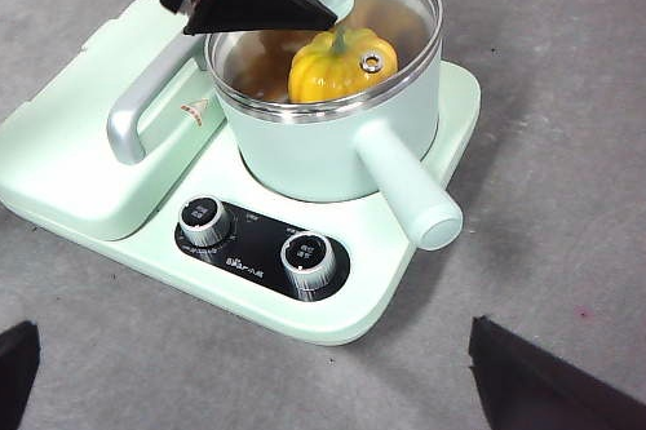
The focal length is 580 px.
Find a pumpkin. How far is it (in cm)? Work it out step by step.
Location: (335, 66)
Edge pixels: (286, 82), (391, 44)
Apparent span = sqrt((391 - 286)**2 + (82 - 44)**2) = 112 px
Physical span ~ 8.2 cm
Distance = focal length * physical span / apparent span = 580 * 8.2 / 112 = 42.5 cm
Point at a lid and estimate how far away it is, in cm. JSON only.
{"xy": [398, 3], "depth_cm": 39.0}
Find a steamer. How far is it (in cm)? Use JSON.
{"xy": [335, 149], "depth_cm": 36.5}
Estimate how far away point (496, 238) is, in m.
0.423
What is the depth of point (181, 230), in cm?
41.9
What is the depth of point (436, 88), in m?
0.384
